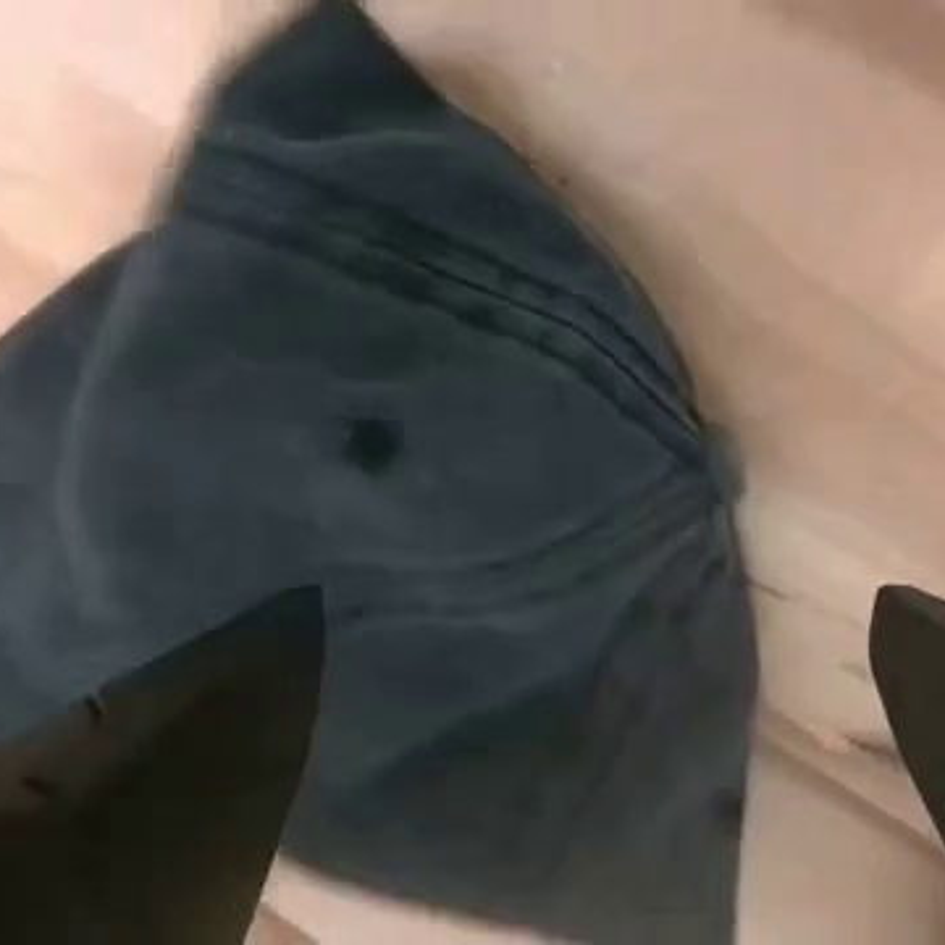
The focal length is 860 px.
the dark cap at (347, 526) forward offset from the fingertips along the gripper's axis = 5.5cm
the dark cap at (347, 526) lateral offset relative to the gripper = 4.5cm left
